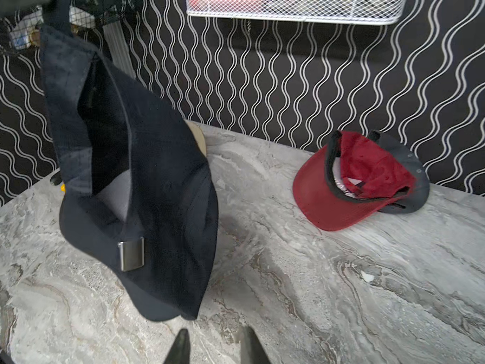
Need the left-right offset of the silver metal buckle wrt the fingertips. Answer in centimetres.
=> Around 6.9cm to the left.
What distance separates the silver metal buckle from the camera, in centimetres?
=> The depth is 18.4cm.
